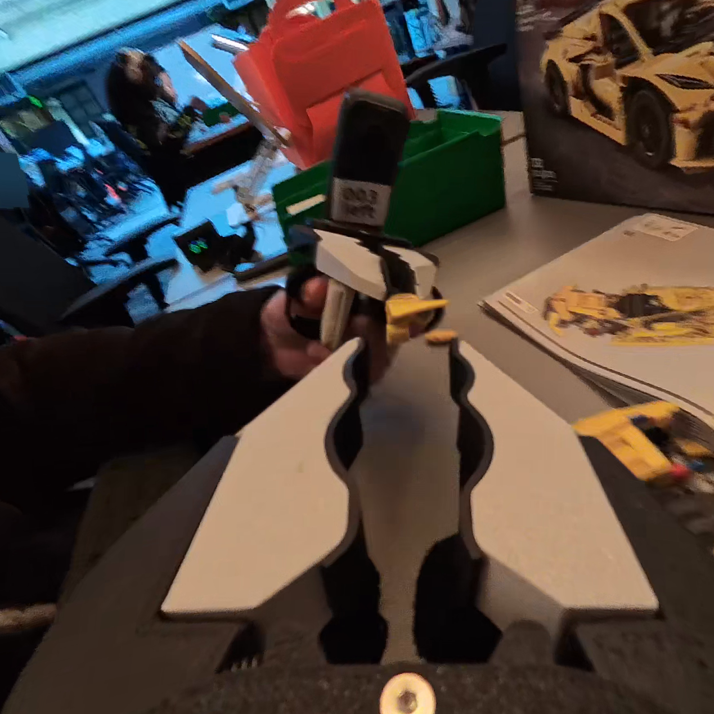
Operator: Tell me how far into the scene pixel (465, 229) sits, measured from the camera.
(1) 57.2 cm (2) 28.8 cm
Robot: (1)
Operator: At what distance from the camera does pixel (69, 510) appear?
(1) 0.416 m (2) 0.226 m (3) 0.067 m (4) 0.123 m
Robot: (1)
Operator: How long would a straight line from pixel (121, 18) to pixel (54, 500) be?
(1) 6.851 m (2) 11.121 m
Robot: (1)
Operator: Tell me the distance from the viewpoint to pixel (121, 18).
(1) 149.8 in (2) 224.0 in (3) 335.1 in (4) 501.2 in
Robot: (2)
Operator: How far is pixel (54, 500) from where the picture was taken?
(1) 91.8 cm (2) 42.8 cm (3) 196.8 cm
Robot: (2)
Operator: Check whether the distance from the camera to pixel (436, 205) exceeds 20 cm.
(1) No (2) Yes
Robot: (2)
